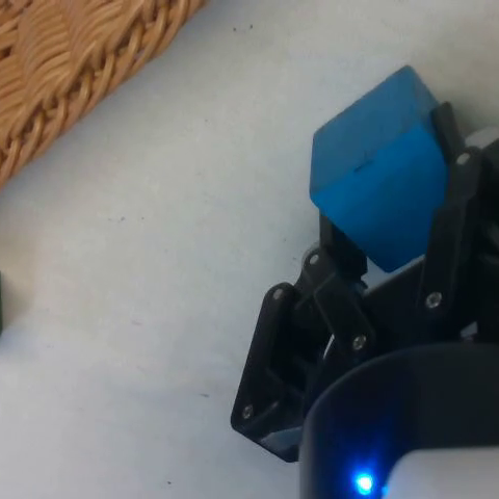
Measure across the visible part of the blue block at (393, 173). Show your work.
Physical size ≈ 4.9 cm
Edge pixels: (331, 221), (439, 140)
Size in pixels = sqrt((439 - 331)^2 + (221 - 140)^2) = 135 px
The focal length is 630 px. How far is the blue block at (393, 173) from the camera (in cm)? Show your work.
Distance from the camera = focal length * physical size / size in pixels = 630 * 4.9 / 135 = 22.9 cm
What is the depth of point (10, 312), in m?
0.356
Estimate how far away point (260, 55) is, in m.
0.251
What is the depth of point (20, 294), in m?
0.346
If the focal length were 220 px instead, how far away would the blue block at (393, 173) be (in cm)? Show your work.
Distance from the camera = focal length * physical size / size in pixels = 220 * 4.9 / 135 = 8.0 cm
